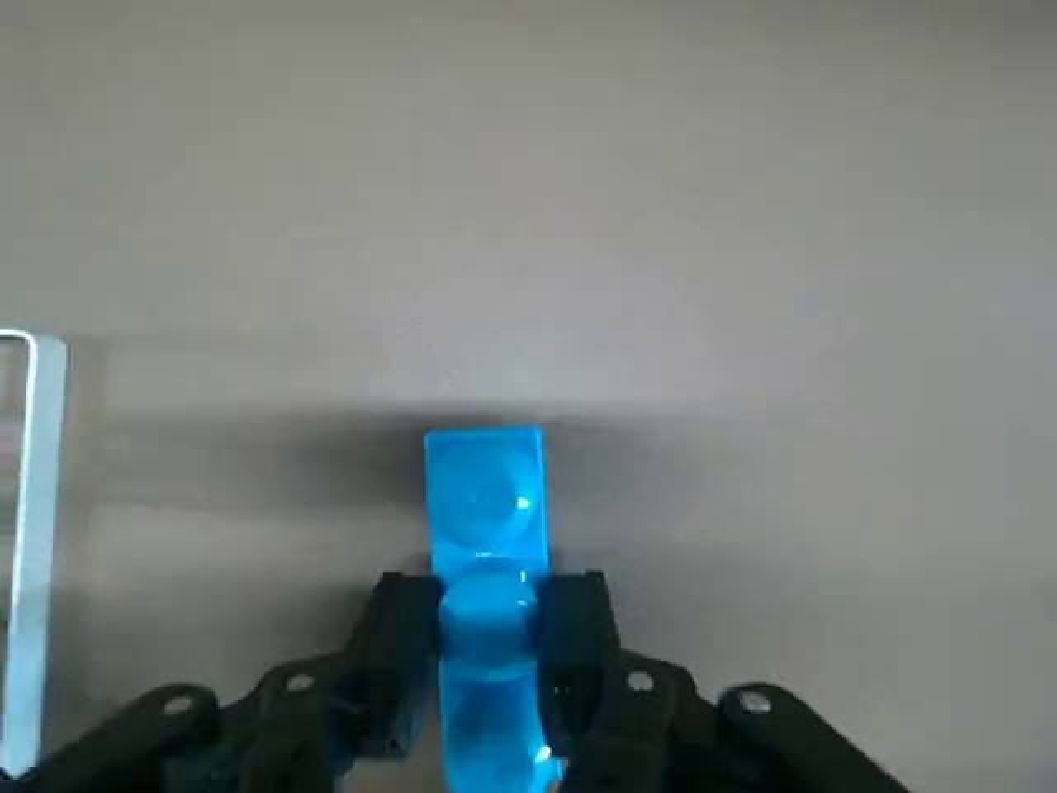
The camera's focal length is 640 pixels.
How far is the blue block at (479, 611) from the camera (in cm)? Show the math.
Real size ≈ 2.0 cm
Edge pixels: (438, 613), (535, 609)
Apparent size = √((535 − 438)² + (613 − 609)²) = 97 px
Distance = focal length × real size ÷ apparent size = 640 × 2.0 ÷ 97 = 13.2 cm
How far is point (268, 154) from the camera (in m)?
0.209
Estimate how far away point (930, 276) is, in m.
0.216
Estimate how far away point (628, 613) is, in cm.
20.8
